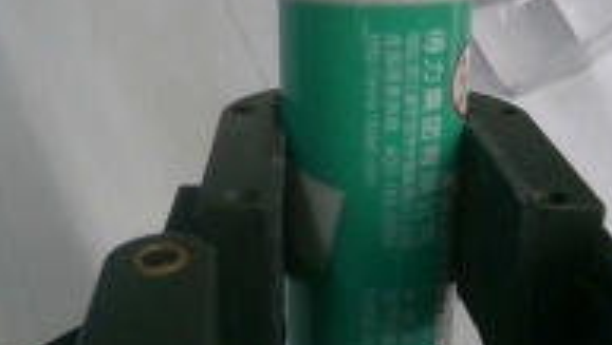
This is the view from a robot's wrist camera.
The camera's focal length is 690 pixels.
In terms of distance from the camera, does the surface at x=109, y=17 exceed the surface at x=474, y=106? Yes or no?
Yes.

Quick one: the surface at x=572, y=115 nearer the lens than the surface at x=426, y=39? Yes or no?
No.

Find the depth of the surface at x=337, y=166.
8.9 cm.

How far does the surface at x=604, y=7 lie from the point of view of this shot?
22.0 cm.

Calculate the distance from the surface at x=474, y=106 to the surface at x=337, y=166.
2.3 cm.

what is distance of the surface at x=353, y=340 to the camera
9.5 cm.

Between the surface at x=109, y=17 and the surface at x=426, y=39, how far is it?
16.2 cm.

